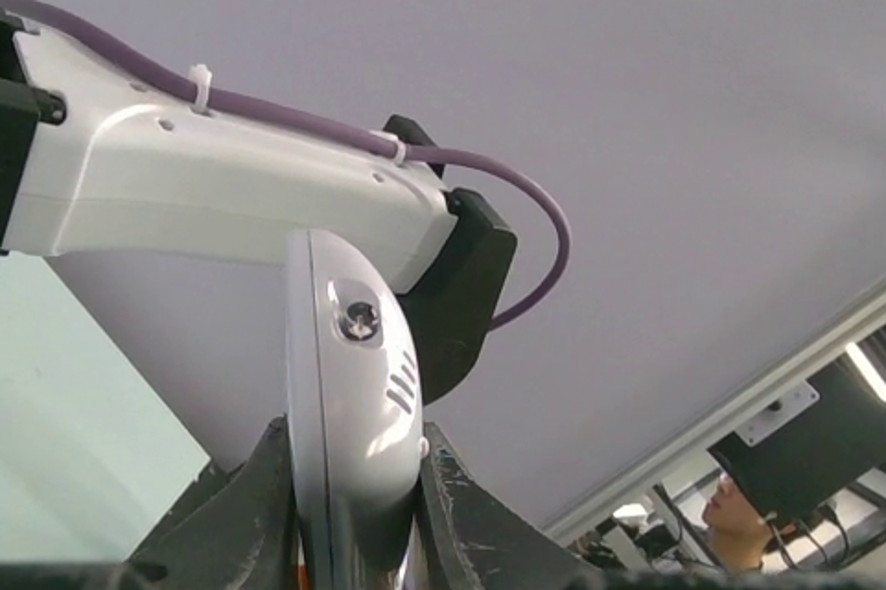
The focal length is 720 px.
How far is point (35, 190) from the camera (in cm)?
21.4
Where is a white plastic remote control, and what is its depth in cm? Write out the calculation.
Location: (361, 373)
Opposite edges: (291, 473), (418, 467)
Apparent span = √((418 − 291)² + (473 − 467)²) = 127 px
Physical span ≈ 2.0 cm
Distance = focal length × physical span ÷ apparent span = 720 × 2.0 ÷ 127 = 11.3 cm
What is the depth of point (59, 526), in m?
0.544
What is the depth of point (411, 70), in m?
0.809
